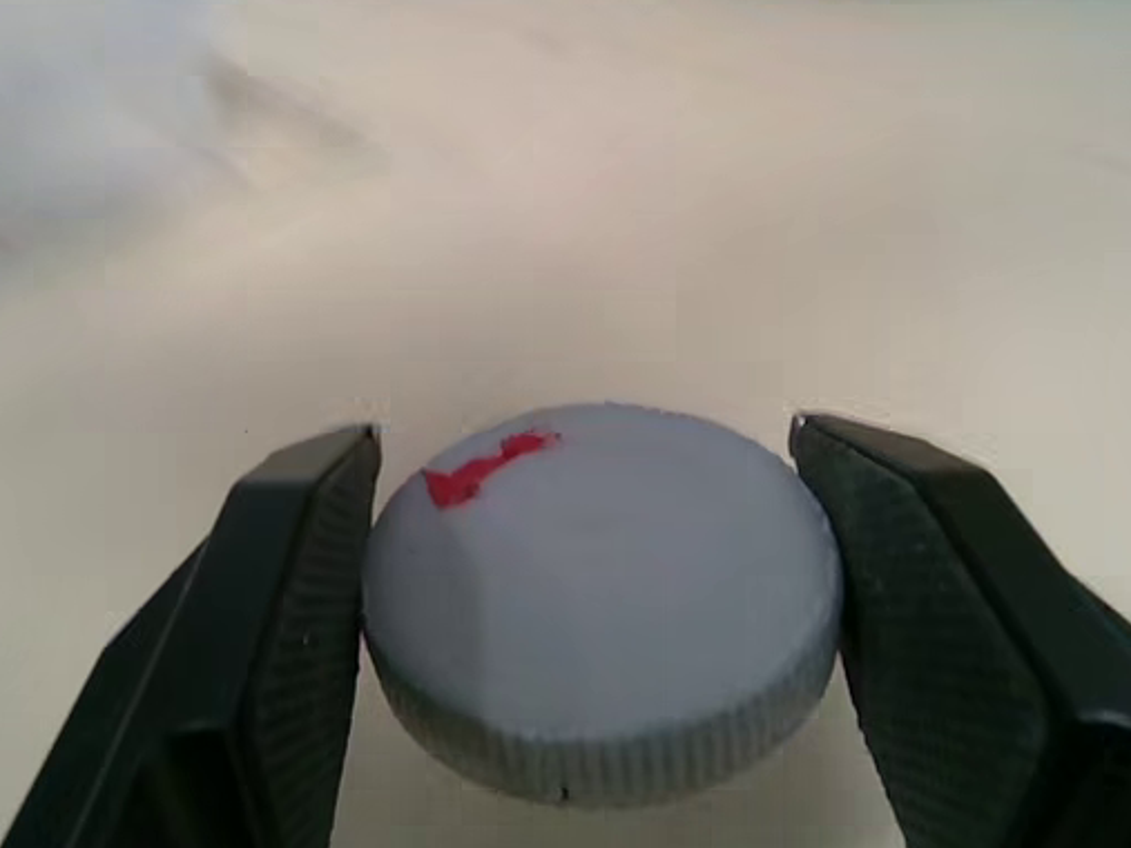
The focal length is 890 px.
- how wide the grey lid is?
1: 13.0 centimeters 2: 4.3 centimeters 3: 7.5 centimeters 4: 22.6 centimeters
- 2
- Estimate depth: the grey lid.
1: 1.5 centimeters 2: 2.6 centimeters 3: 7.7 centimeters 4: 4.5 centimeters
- 3
